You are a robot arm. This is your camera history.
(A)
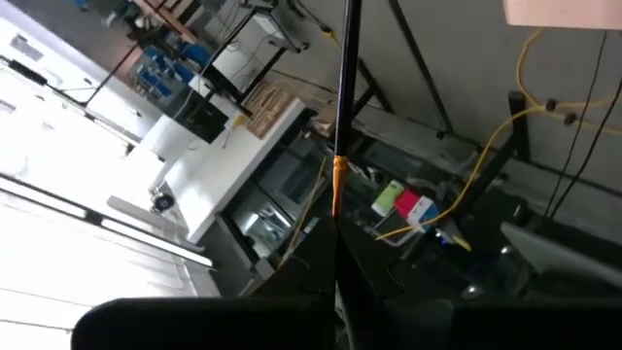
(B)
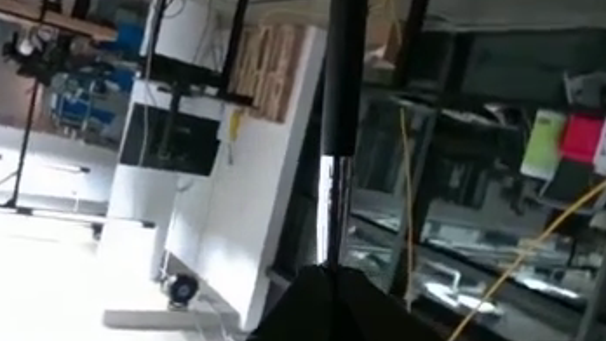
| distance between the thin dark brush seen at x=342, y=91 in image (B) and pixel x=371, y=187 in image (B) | 16 feet |
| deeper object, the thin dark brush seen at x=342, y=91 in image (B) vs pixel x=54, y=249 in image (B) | pixel x=54, y=249 in image (B) |
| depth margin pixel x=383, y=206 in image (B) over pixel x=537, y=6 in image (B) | 5 feet |
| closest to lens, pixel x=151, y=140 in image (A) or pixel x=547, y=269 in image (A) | pixel x=547, y=269 in image (A) |
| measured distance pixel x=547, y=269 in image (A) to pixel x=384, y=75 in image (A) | 8 feet |
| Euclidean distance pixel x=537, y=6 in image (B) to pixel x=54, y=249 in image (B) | 15 feet |
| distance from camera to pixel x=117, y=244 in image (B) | 18 feet |
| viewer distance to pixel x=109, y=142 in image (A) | 15 feet |
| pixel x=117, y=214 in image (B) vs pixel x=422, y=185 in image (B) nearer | pixel x=422, y=185 in image (B) |
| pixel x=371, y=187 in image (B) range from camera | 16 feet |
